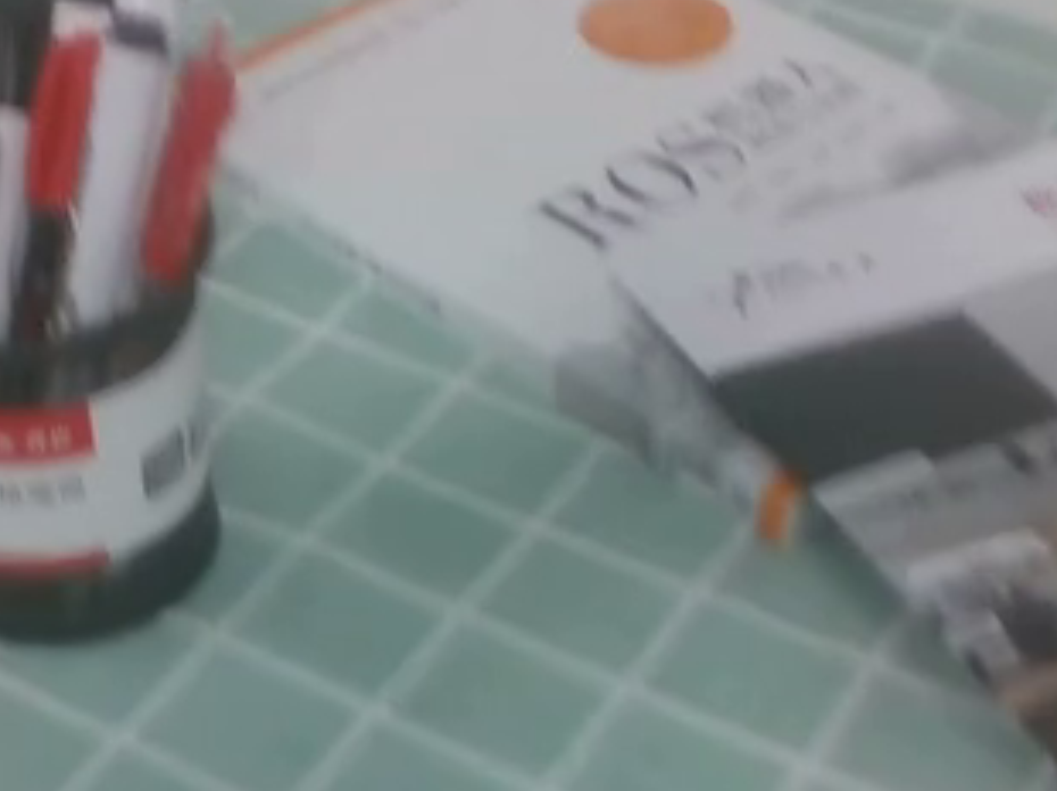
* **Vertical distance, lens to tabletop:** 385 mm
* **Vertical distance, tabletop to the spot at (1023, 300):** 17 mm
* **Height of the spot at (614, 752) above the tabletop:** 0 mm
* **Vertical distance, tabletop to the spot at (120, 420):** 67 mm
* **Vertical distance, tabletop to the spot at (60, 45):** 140 mm
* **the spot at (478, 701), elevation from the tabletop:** 0 mm
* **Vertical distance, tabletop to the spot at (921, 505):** 20 mm
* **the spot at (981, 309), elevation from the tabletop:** 17 mm
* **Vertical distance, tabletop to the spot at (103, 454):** 59 mm
